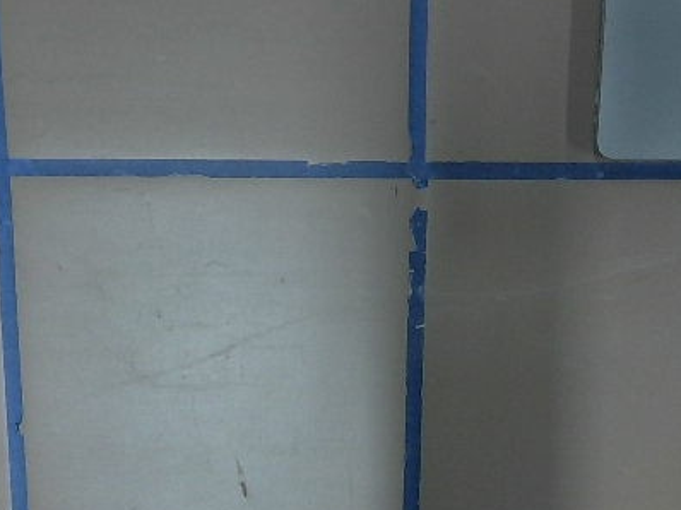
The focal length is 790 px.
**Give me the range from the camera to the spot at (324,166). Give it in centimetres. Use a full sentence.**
From where the picture was taken, the spot at (324,166) is about 45.9 centimetres away.

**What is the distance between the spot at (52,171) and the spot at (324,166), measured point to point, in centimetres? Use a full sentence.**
The vector from the spot at (52,171) to the spot at (324,166) has a length of 15.7 centimetres.

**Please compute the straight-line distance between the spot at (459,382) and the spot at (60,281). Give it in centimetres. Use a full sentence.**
As the crow flies, the spot at (459,382) to the spot at (60,281) is 24.4 centimetres.

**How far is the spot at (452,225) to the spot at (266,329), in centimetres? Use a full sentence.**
The straight-line distance between the spot at (452,225) and the spot at (266,329) is 12.6 centimetres.

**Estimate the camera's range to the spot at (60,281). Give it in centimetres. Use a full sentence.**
The z-distance from the camera to the spot at (60,281) is 47.0 centimetres.

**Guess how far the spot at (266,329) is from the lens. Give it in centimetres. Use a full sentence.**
The spot at (266,329) sits 47.1 centimetres from the camera.

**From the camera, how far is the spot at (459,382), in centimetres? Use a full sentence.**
The spot at (459,382) has a depth from the camera of 47.3 centimetres.

